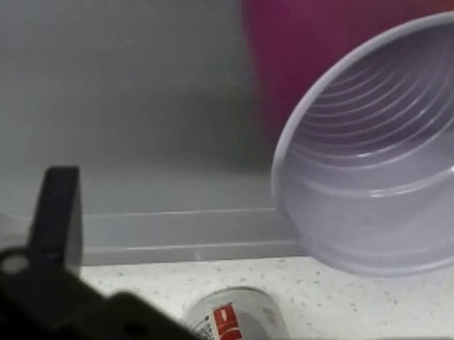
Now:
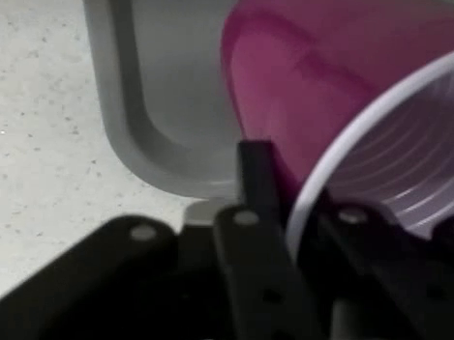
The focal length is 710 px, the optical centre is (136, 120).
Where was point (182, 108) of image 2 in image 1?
out of view
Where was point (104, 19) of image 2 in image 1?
out of view
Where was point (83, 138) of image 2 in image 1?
out of view
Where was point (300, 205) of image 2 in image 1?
on the gripper
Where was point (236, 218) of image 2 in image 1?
on the gripper
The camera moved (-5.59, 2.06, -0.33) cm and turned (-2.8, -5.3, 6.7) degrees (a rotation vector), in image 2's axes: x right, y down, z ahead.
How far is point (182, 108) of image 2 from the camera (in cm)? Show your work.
In image 1: out of view, so can't triangulate
Estimated depth ≈ 34.9 cm
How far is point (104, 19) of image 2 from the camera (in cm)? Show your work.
In image 1: out of view, so can't triangulate
Estimated depth ≈ 31.7 cm
